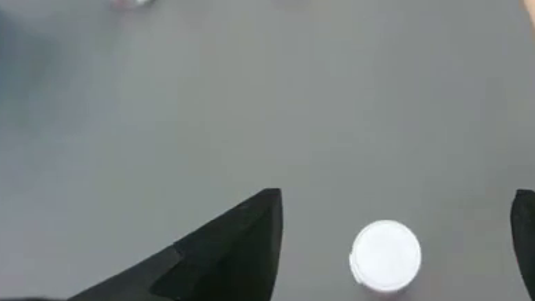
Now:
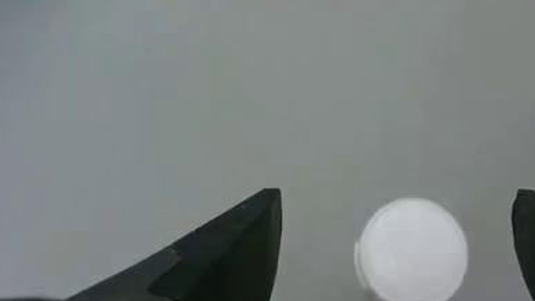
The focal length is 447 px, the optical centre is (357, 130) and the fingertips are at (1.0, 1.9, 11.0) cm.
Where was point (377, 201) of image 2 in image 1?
[356, 224]
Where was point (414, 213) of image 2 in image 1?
[385, 231]
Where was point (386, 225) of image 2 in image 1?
[367, 239]
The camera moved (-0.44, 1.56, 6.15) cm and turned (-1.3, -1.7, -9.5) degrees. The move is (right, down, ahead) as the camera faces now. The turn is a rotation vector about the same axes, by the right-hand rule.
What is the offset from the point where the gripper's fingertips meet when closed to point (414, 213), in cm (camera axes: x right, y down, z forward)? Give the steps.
Match in image 1: (385, 231)
Lens distortion: small
Without the rotation = (385, 231) rotated by (1.3, 1.7, 9.5) degrees = (382, 225)
Shift in x = 382 − 414 = -32 px
Pixels from centre = 382 − 357 = 25 px
Depth = (focal length × move right − pixels from centre × move ahead) / shift = (447 × (-0.44) − 25 × 6.15) / (-32) = (-196.68 − 153.75) / (-32) = -350.43 / (-32) = 11.0 cm
Right of the camera = (x − centre x) × depth / focal length = (414 − 357) × 11.0 / 447 = 1.4 cm
Down from the camera = (y − centre y) × depth / focal length = (213 − 130) × 11.0 / 447 = 2.0 cm
Offset = (right, down, depth) − fingertips = (1.4, 2.0, 11.0) − (1.0, 1.9, 11.0) = (0.4, 0.1, 0.0) cm
Between the fingers? yes
